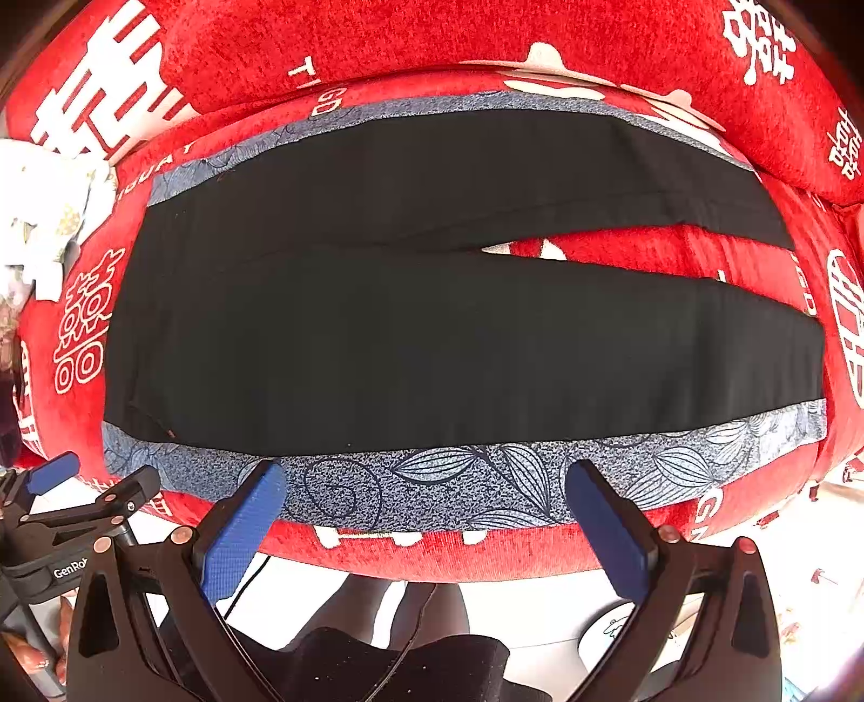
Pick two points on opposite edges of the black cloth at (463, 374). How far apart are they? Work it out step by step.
True size ≈ 12.2 cm
Edges: (459, 445), (472, 252)
Size in the image = √((472 - 459)² + (445 - 252)²) = 193 px
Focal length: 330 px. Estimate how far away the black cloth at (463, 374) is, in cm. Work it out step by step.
Depth = focal length · true size / size in the image = 330 · 12.2 / 193 = 20.9 cm
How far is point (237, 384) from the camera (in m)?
0.212
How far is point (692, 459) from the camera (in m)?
0.169
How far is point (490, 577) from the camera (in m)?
0.215
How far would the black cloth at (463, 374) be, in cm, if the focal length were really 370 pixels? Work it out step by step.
Depth = focal length · true size / size in the image = 370 · 12.2 / 193 = 23.4 cm
